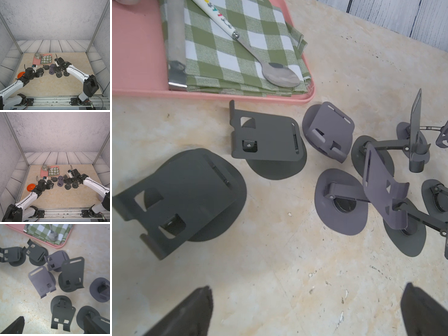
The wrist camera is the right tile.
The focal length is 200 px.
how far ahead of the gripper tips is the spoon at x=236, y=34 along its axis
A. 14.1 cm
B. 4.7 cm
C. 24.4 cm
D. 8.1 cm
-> C
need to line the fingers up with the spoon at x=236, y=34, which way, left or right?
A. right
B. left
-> B
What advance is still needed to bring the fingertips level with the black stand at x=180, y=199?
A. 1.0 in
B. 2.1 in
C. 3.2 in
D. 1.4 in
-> C
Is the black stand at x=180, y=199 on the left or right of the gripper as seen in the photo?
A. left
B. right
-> A
